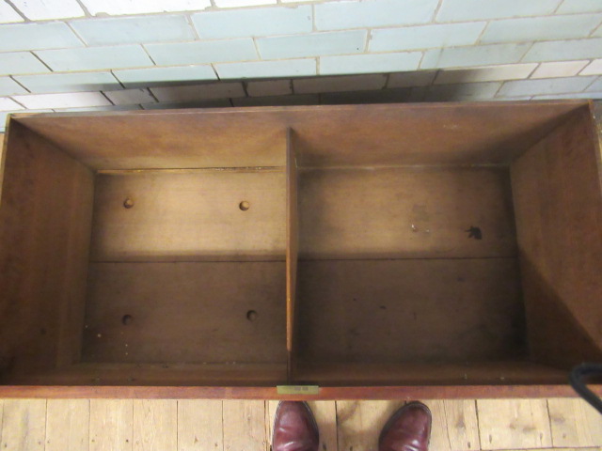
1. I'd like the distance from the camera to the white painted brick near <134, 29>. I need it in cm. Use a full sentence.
The white painted brick near <134, 29> is at a depth of 74.1cm.
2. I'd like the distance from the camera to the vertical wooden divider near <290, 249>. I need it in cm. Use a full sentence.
The vertical wooden divider near <290, 249> is at a depth of 79.0cm.
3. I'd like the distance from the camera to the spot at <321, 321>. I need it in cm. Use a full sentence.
The spot at <321, 321> is at a depth of 92.5cm.
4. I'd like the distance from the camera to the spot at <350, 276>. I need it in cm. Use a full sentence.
The spot at <350, 276> is at a depth of 94.0cm.
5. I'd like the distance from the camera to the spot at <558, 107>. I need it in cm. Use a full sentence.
The spot at <558, 107> is at a depth of 76.1cm.
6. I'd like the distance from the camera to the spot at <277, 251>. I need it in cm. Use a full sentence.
The spot at <277, 251> is at a depth of 95.2cm.
